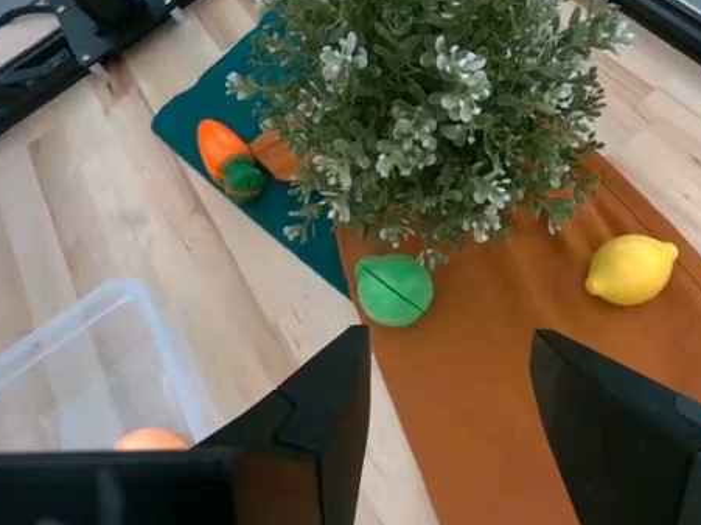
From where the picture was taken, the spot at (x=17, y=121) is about 23.4 inches away.
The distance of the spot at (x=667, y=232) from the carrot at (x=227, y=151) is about 13.6 inches.
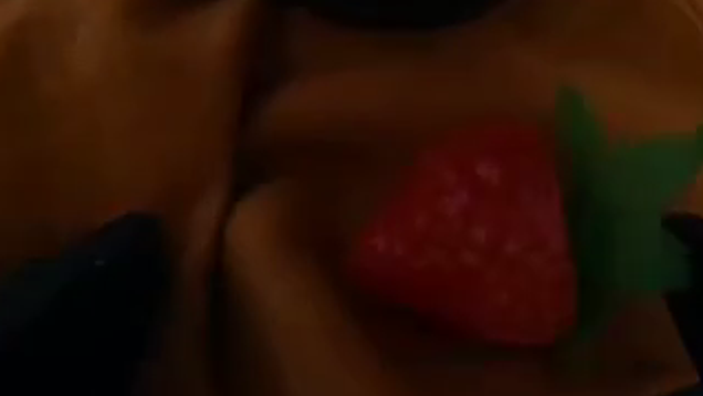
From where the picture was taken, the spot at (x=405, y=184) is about 4.3 inches away.
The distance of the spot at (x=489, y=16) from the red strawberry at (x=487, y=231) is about 2.1 inches.
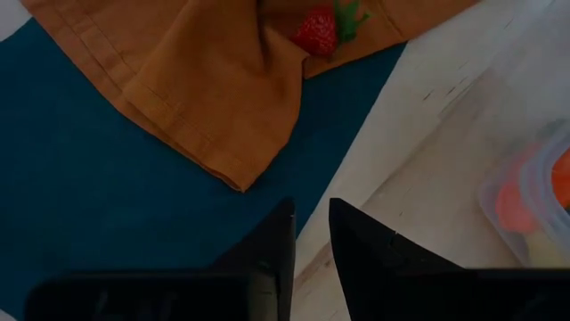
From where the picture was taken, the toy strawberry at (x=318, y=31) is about 7.7 inches away.
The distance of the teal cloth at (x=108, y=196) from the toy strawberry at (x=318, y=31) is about 6.8 inches.
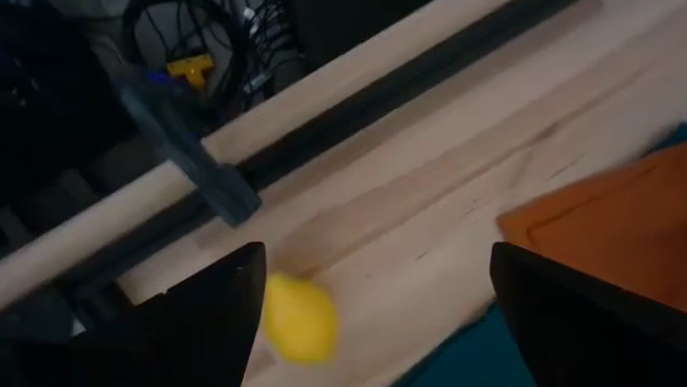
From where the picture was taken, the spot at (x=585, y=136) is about 10.1 inches away.
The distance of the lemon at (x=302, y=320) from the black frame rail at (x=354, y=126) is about 4.7 inches.
